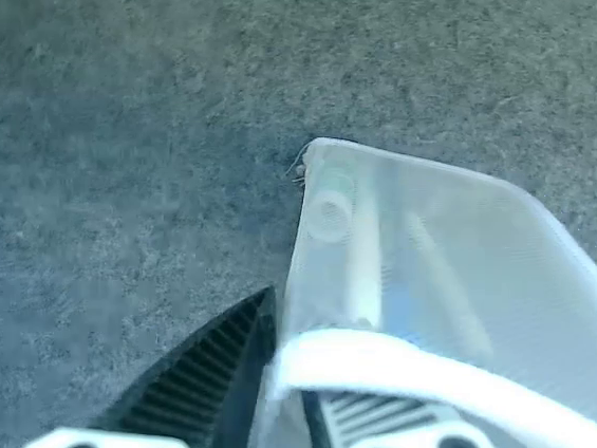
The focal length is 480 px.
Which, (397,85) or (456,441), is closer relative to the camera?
(456,441)

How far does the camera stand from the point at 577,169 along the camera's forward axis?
0.249m

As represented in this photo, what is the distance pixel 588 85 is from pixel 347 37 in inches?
5.00

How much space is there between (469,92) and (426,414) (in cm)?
20.3

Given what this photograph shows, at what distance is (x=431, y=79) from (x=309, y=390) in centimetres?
19.8

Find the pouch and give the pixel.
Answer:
(449, 263)

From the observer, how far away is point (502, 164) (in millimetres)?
248

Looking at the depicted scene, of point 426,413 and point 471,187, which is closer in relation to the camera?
point 426,413

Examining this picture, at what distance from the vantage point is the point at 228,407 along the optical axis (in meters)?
0.091

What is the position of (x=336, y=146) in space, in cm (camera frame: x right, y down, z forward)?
(2.0, -4.0, 24.6)

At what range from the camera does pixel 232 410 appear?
9.4 cm

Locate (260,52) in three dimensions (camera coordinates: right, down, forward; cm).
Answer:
(-1.9, -8.7, 24.4)

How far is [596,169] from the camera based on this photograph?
0.817 feet

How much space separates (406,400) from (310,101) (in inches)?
7.22

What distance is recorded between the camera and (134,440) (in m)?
0.074

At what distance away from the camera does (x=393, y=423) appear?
0.084 metres

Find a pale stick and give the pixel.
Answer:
[364,256]

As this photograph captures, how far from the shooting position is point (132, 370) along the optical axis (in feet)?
0.809
